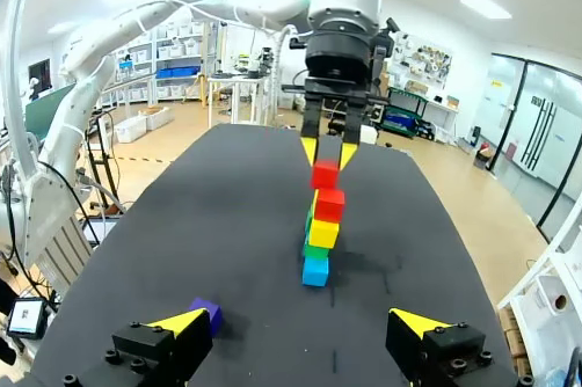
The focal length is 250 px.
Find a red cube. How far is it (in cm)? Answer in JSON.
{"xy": [329, 203], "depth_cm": 27.3}
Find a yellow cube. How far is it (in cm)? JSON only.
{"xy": [325, 232], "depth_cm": 28.8}
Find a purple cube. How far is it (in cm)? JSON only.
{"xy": [216, 316], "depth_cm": 24.1}
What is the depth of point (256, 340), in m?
0.252
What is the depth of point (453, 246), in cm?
43.8
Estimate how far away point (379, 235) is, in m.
0.428
